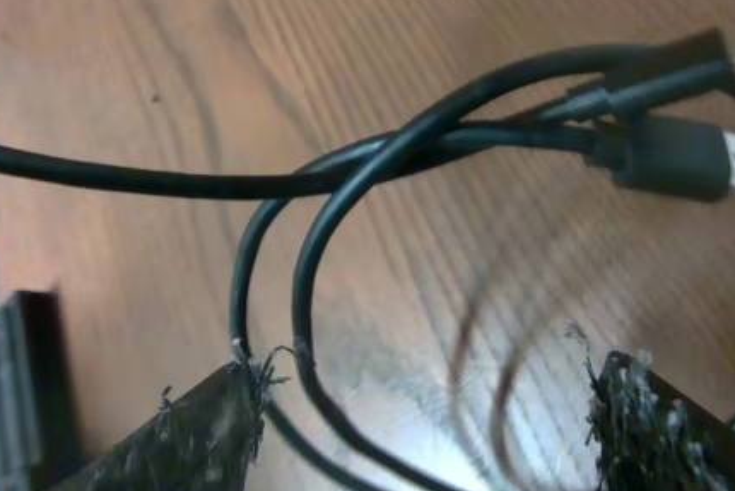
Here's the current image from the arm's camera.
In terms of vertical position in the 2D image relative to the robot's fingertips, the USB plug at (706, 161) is further up.
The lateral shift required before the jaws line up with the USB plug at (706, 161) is 2.1in right.
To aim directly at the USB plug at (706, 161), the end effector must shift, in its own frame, up.
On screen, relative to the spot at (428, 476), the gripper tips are higher.
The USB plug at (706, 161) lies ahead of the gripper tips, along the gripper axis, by 0.9in.
